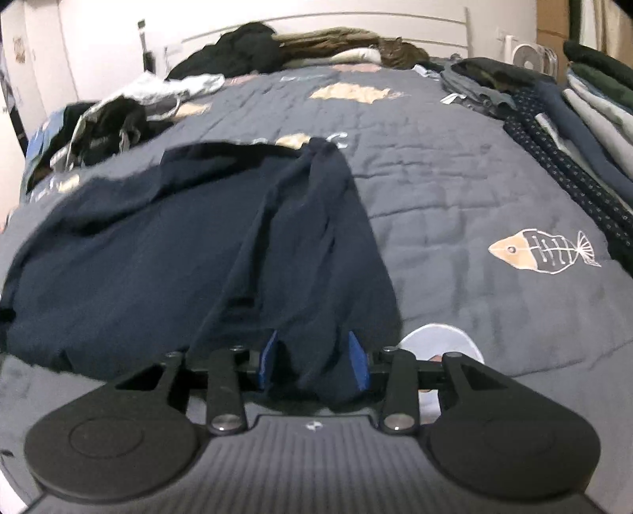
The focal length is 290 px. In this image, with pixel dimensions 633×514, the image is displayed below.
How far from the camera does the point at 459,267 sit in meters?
0.209

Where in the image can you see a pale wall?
[99,44]

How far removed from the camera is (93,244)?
255mm

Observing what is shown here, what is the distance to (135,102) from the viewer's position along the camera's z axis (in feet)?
1.629

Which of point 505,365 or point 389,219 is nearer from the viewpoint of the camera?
point 505,365

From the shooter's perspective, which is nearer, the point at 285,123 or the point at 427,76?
the point at 285,123

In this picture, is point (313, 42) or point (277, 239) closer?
point (277, 239)

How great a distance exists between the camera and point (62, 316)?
0.195 meters

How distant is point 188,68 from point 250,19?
496 mm

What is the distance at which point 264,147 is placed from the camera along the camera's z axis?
337 mm

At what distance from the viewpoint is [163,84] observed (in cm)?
60.5

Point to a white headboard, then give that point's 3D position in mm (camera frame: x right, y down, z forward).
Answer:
[324, 23], at (63, -1321, 1203)

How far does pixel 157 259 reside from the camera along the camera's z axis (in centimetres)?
22.8

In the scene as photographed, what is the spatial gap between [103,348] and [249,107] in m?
0.653

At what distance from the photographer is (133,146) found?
1.815 feet

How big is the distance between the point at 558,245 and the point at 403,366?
247 mm

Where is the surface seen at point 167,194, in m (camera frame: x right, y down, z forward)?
(-0.161, -0.079, 0.291)

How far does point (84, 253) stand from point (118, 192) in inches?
5.07

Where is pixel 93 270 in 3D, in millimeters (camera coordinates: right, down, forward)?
(-217, 4, 232)

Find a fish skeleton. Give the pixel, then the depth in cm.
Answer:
(544,255), 20.4 cm
